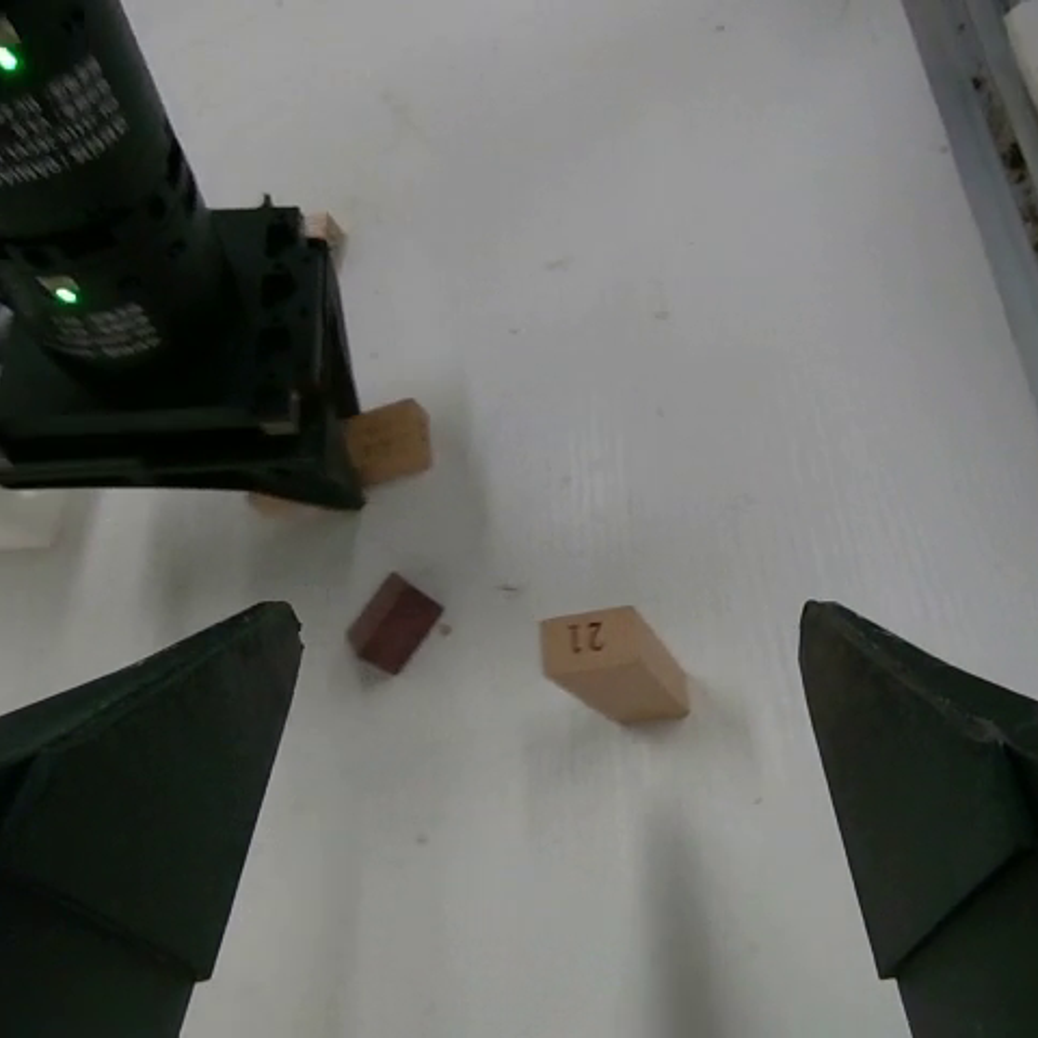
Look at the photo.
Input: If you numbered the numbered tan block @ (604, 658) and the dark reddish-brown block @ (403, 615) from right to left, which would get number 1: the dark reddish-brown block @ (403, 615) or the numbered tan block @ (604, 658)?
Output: the numbered tan block
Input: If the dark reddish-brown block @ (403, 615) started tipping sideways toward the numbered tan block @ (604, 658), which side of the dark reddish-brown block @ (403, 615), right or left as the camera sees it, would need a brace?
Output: right
